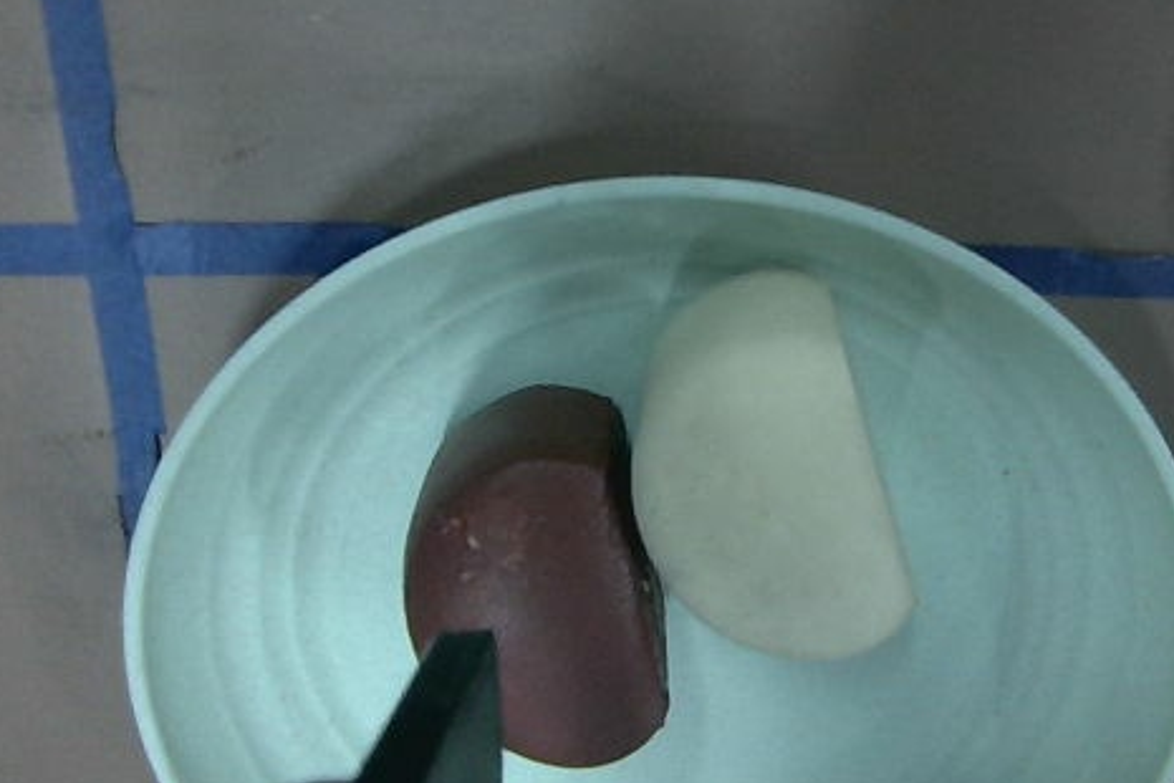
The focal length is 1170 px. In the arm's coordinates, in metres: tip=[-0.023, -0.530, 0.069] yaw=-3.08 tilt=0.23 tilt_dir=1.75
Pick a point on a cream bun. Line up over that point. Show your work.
Cream bun: pixel (771, 468)
Where the gripper would land: (829, 538)
Offset right in the image ≈ -0.009 m
Offset up in the image ≈ 0.013 m
Image right, in the arm's axes = (cos(yaw), sin(yaw)) = (cos(-3.08), sin(-3.08)) = (-0.998, -0.062)
Image up, in the arm's axes = (-sin(yaw), cos(yaw)) = (0.062, -0.998)
Move = offset right × image right + offset up × image up = -0.009 × (-0.998, -0.062) + 0.013 × (0.062, -0.998) = (0.010, -0.012) m
Target = tip + move = (-0.023, -0.530) + (0.010, -0.012) = (-0.013, -0.542) m
Distance to move = √(0.010² + (-0.012)²) = 0.016 m
Already lined up (within 0.02 m)? 0.016 < 0.02, so yes
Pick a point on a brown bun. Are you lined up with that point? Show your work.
Brown bun: pixel (541, 577)
Where the gripper would land: (829, 538)
Offset right in the image ≈ -0.046 m
Offset up in the image ≈ -0.006 m
Image right, in the arm's axes = (cos(yaw), sin(yaw)) = (cos(-3.08), sin(-3.08)) = (-0.998, -0.062)
Image up, in the arm's axes = (-sin(yaw), cos(yaw)) = (0.062, -0.998)
Move = offset right × image right + offset up × image up = -0.046 × (-0.998, -0.062) + (-0.006) × (0.062, -0.998) = (0.046, 0.009) m
Target = tip + move = (-0.023, -0.530) + (0.046, 0.009) = (0.023, -0.521) m
Distance to move = √(0.046² + 0.009²) = 0.047 m
Lined up (within 0.02 m)? 0.047 ≥ 0.02, so no
